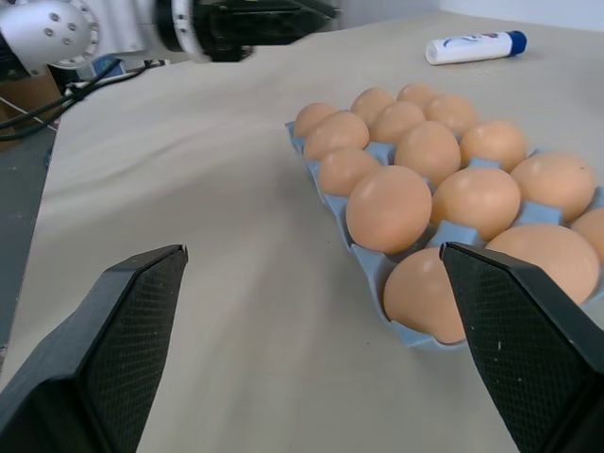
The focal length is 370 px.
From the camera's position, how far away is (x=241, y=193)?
30.0 centimetres

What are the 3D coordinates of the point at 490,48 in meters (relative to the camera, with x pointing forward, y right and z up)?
(0.504, 0.265, 0.242)

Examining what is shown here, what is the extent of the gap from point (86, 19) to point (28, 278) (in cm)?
18.4

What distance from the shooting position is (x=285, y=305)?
20.1 centimetres

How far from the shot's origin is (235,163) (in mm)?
344

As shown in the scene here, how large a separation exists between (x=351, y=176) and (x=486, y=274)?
14.0cm

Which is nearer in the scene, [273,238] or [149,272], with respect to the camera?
[149,272]

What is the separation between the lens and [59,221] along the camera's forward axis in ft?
0.984

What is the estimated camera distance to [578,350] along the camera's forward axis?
5.7 centimetres

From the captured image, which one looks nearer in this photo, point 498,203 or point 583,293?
point 583,293

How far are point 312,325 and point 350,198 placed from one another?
0.223 ft

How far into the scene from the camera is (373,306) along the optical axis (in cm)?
19.5

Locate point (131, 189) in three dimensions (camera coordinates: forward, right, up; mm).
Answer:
(329, -146, 32)

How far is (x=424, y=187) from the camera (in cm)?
18.6

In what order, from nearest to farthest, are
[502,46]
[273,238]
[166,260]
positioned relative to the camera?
[166,260] → [273,238] → [502,46]

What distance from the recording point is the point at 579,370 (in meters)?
0.056

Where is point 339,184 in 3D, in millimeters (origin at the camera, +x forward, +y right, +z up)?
(217, 25, 24)

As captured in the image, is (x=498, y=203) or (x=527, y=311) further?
(x=498, y=203)

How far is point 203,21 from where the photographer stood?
255 millimetres

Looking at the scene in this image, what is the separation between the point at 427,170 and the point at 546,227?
0.077m

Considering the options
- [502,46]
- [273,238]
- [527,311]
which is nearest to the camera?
[527,311]

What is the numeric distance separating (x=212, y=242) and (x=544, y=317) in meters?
0.215

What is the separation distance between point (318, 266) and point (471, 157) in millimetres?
119
